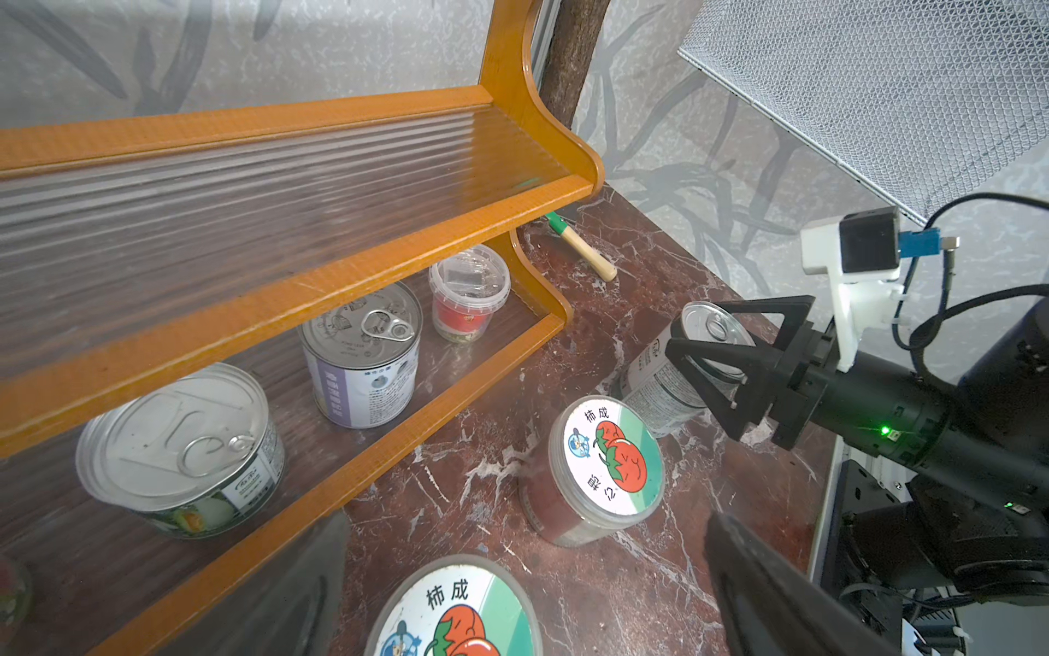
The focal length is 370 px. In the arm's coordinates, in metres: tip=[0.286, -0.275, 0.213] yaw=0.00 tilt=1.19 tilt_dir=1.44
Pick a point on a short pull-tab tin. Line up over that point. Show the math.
Short pull-tab tin: at (182, 449)
Going straight down, the gripper lands at: (449, 593)
Gap right in the picture ≈ -0.142 m
Gap up in the picture ≈ 0.053 m
Picture right, in the arm's axes = (cos(yaw), sin(yaw)) = (cos(0.00), sin(0.00)) = (1.000, 0.000)
Picture up, in the arm's axes = (-sin(yaw), cos(yaw)) = (0.000, 1.000)
Move = gap right × picture right + gap up × picture up = -0.142 × (1.000, 0.000) + 0.053 × (0.000, 1.000) = (-0.142, 0.053) m
Goal = tip + move = (0.286, -0.275) + (-0.142, 0.053) = (0.144, -0.222) m
Distance to move = √((-0.142)² + 0.053²) = 0.152 m
Lined up to begin with (within 0.02 m)? 0.152 ≥ 0.02, so no
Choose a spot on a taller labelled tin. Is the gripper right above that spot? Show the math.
Taller labelled tin: at (363, 352)
Going straight down, the gripper lands at: (449, 593)
Gap right in the picture ≈ -0.070 m
Gap up in the picture ≈ 0.111 m
Picture right, in the arm's axes = (cos(yaw), sin(yaw)) = (cos(0.00), sin(0.00)) = (1.000, 0.000)
Picture up, in the arm's axes = (-sin(yaw), cos(yaw)) = (0.000, 1.000)
Move = gap right × picture right + gap up × picture up = -0.070 × (1.000, 0.000) + 0.111 × (0.000, 1.000) = (-0.070, 0.111) m
Goal = tip + move = (0.286, -0.275) + (-0.070, 0.111) = (0.216, -0.164) m
Distance to move = √((-0.070)² + 0.111²) = 0.131 m
Lined up (within 0.02 m)? 0.131 ≥ 0.02, so no
